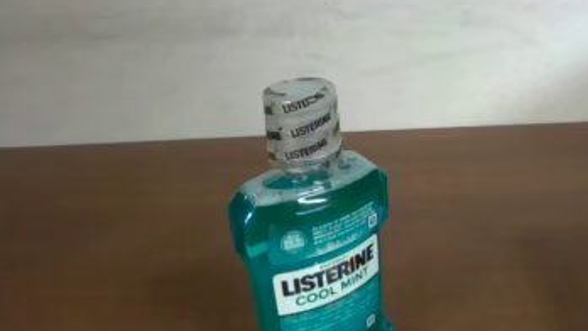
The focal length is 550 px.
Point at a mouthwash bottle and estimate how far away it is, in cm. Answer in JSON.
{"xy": [308, 211], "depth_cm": 23.7}
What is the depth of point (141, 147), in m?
0.616
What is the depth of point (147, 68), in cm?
59.0
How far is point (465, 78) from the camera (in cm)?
59.3
